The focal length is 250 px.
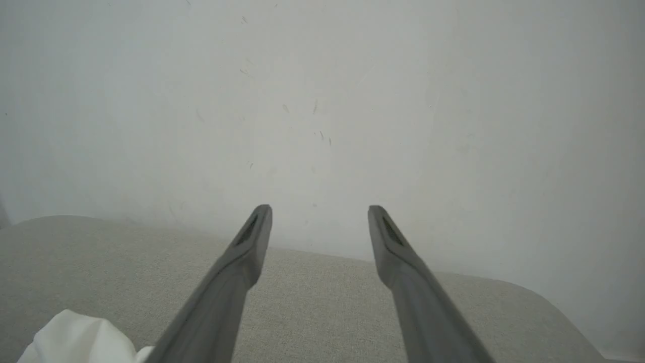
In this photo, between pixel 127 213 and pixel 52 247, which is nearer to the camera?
pixel 52 247

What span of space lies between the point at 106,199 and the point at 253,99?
55.2cm

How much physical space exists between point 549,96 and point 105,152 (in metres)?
0.978

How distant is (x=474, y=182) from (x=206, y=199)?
1.981 feet

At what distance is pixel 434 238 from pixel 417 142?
0.217 metres

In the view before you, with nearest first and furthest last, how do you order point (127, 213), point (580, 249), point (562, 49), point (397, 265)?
point (397, 265)
point (562, 49)
point (580, 249)
point (127, 213)

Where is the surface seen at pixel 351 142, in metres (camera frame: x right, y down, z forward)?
(0.064, -0.075, 0.499)

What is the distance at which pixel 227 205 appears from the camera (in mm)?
614

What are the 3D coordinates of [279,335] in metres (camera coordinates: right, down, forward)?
(-0.046, 0.178, 0.281)

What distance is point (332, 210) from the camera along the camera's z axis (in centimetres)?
56.0

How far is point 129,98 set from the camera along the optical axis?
56.2 cm

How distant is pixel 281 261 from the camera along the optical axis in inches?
16.22

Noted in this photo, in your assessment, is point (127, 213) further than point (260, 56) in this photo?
Yes

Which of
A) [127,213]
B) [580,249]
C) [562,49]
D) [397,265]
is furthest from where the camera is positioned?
[127,213]

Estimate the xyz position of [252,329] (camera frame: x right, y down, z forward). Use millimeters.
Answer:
(-78, 174, 286)

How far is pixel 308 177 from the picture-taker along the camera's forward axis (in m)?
0.544

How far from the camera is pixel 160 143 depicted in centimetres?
58.9

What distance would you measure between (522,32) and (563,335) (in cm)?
45.6

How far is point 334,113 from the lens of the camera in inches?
19.12

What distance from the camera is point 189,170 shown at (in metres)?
0.598

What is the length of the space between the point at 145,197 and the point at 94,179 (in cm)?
16.6

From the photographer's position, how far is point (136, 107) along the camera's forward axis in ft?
1.859
